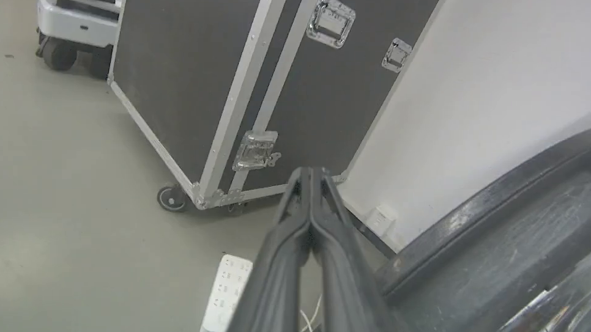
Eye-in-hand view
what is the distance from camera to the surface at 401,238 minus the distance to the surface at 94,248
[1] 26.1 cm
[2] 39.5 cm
2
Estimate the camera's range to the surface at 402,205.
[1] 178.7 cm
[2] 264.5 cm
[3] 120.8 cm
3
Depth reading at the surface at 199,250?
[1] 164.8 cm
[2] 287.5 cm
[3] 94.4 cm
3
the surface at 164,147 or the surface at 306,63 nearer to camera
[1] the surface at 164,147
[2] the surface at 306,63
2
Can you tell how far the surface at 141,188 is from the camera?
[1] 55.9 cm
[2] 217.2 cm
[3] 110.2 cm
3
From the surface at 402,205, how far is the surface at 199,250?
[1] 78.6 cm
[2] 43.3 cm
1
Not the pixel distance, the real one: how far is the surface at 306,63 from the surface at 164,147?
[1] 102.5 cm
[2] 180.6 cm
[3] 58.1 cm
3
